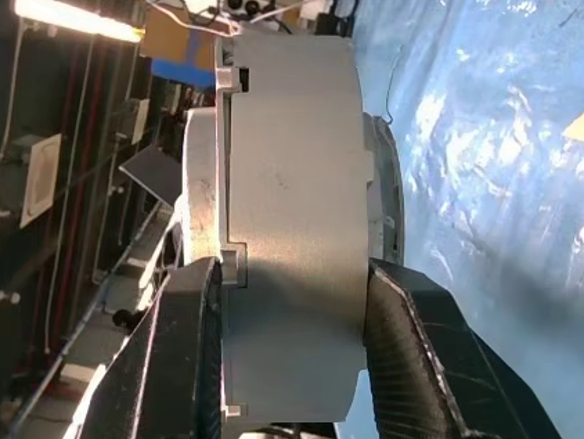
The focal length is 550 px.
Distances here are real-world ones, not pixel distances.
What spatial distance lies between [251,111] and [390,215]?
3.6cm

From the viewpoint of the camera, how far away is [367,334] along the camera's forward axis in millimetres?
96

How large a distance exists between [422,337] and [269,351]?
35mm

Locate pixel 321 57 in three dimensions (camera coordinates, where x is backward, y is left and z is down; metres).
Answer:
(-0.104, -0.005, -0.030)

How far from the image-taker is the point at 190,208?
0.106m

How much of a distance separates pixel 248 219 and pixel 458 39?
1.123 feet

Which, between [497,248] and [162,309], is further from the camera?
[497,248]

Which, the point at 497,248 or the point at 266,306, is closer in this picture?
the point at 266,306

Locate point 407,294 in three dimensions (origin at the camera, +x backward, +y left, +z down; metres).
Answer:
(-0.082, -0.017, 0.011)

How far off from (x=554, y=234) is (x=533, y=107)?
0.074 meters

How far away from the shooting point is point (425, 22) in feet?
1.546

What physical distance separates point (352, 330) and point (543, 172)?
0.190 meters

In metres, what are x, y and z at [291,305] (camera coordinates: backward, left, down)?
(-0.095, 0.000, 0.015)

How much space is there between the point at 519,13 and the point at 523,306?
0.171 metres

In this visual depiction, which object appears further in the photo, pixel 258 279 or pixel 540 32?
pixel 540 32

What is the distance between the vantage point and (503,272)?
261 millimetres

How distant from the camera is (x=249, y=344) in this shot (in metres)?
0.098

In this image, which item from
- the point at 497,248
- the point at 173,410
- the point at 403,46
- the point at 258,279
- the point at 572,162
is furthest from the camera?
the point at 403,46

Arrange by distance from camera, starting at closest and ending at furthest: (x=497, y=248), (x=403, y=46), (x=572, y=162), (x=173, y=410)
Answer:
(x=173, y=410), (x=572, y=162), (x=497, y=248), (x=403, y=46)

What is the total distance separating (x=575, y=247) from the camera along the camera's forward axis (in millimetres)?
221

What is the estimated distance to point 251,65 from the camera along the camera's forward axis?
10.2 cm

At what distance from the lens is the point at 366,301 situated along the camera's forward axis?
0.311 feet

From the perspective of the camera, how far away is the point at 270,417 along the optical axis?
0.107 meters
